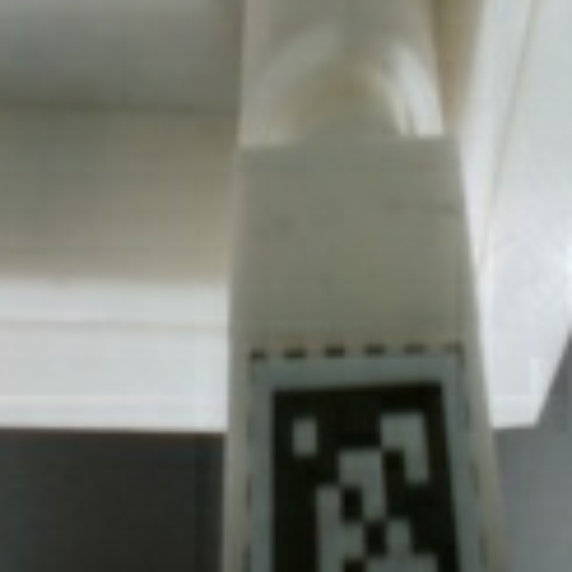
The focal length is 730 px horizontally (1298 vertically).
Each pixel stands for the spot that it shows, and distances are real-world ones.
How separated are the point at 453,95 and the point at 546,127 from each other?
15 millimetres

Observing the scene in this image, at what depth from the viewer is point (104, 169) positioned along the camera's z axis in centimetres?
14.7

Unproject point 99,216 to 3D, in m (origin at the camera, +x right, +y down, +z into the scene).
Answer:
(-0.036, -0.007, 0.142)

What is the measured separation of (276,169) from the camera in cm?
9.0

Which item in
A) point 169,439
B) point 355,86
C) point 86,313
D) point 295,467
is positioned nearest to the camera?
point 295,467

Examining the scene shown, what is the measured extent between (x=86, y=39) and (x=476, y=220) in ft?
0.25

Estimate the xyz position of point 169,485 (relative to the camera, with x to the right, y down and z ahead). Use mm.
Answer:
(-36, 35, 230)

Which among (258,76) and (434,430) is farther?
(258,76)

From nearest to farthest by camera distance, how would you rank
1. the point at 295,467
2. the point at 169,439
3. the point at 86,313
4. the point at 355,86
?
1. the point at 295,467
2. the point at 355,86
3. the point at 86,313
4. the point at 169,439

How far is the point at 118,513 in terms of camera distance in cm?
23.7

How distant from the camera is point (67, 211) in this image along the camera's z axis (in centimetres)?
14.2

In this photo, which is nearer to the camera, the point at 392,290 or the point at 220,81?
the point at 392,290

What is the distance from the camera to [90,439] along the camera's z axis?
21.7cm

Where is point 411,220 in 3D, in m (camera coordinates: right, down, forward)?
(0.015, -0.004, 0.087)

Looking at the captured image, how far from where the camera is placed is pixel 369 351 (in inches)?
3.25

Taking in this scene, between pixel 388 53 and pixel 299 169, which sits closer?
pixel 299 169

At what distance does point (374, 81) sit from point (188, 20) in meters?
0.04

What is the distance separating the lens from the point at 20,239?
13.8cm

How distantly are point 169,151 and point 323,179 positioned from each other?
0.07 m

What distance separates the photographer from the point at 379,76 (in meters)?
0.11

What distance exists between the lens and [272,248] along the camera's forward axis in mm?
87

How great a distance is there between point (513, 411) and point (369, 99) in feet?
0.21
